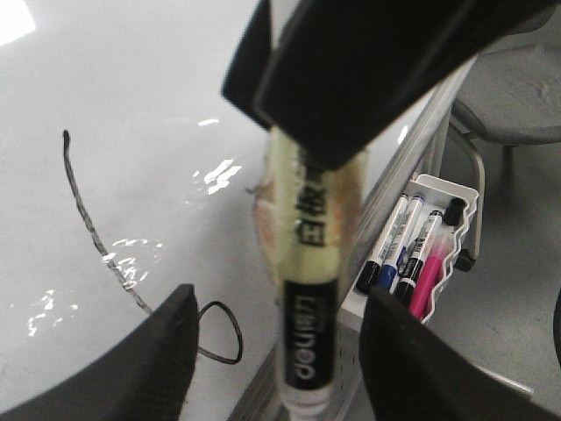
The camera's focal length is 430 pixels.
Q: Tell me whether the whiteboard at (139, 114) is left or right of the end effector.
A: Left
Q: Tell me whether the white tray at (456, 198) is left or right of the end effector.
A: Right
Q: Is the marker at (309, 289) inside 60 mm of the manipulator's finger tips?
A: Yes
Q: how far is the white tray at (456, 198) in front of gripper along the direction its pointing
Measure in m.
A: 0.376 m
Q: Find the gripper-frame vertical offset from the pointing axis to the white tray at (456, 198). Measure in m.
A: 0.113 m down
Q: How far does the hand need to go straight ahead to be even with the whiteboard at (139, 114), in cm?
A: 10.4 cm
